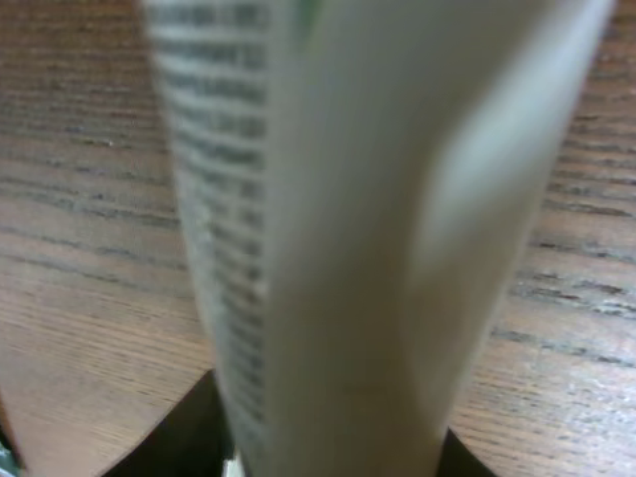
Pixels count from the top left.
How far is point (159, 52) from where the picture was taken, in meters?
0.080 meters.
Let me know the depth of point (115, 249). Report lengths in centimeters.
10.5 centimeters.
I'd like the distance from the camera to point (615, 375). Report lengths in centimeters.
8.2 centimeters.
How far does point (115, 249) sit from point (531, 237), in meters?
0.092 meters.
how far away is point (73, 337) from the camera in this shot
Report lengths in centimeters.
12.6 centimeters.
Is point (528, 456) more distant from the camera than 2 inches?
Yes.
